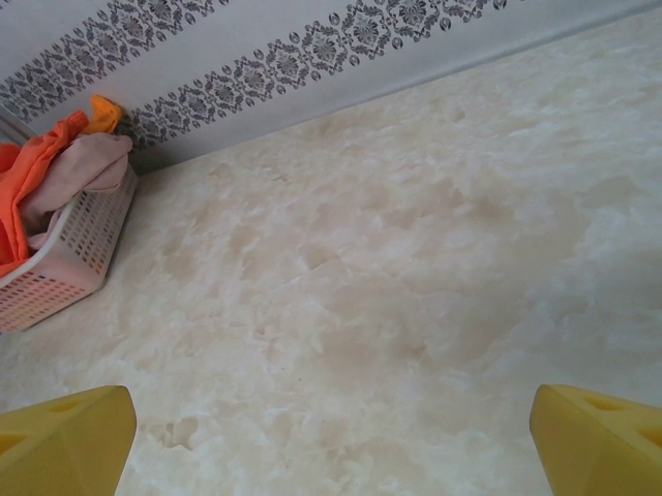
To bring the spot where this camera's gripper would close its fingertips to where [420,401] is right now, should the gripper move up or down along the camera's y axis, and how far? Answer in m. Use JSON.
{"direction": "down", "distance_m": 0.063}

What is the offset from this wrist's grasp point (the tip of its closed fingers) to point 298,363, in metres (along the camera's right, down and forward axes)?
(-0.027, 0.056, 0.240)

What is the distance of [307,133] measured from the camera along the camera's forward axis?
0.556 meters

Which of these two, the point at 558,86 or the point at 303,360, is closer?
the point at 303,360

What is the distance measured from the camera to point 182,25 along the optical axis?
21.17 inches

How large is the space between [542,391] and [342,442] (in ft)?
0.695

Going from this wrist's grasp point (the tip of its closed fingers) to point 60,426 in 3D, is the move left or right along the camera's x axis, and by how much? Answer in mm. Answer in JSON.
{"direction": "left", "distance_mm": 48}

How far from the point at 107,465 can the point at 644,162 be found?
0.357 metres

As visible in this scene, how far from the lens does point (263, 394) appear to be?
332 mm

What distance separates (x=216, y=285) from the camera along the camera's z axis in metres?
0.452

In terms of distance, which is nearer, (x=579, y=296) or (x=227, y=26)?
(x=579, y=296)

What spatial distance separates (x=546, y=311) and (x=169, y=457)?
31.7 cm

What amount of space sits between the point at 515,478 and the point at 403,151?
1.031 ft

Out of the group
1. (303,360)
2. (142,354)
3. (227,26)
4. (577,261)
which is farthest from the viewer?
(227,26)

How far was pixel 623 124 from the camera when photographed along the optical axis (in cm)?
31.6

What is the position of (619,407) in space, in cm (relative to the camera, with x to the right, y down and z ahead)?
(5.6, 3.0, 7.8)

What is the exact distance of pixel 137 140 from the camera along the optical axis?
28.97 inches

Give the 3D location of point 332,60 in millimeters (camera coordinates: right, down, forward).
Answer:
(2, -252, 532)

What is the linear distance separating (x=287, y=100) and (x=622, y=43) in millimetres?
404

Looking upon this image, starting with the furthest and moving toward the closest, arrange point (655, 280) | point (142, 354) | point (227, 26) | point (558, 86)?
1. point (227, 26)
2. point (142, 354)
3. point (558, 86)
4. point (655, 280)

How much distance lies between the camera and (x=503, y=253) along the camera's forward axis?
30.0 centimetres

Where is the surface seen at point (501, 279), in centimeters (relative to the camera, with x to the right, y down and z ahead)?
(12.1, 1.9, 29.0)

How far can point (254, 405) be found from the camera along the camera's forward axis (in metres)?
0.330

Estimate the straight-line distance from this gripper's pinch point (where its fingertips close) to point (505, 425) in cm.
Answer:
18.4

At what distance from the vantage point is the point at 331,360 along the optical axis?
319 mm

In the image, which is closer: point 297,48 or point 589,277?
point 589,277

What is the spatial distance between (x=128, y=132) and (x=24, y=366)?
41.3 centimetres
